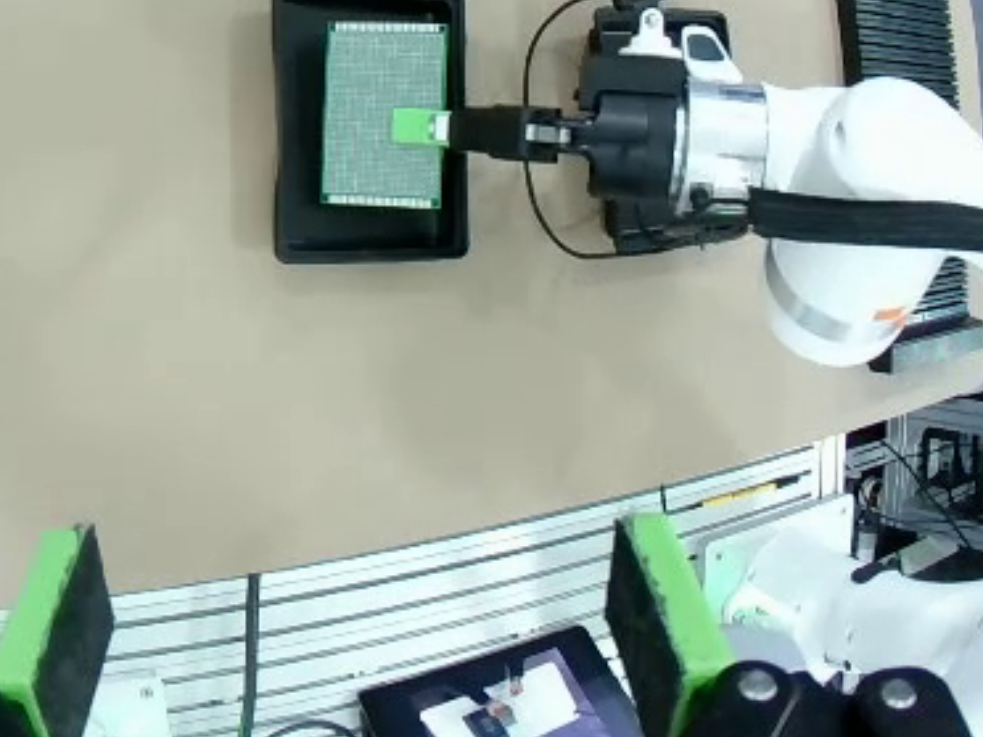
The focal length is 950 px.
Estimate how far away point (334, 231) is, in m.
0.652
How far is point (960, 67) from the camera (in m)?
0.910
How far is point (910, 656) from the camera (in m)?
0.753
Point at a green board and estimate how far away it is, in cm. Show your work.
Pixel: (389, 64)
Opposite edges: (380, 207), (388, 22)
Size in the image = √((388 − 380)² + (207 − 22)²) = 185 px
Actual size ≈ 12.0 cm
Depth = focal length × actual size / size in the image = 950 × 12.0 / 185 = 61.6 cm
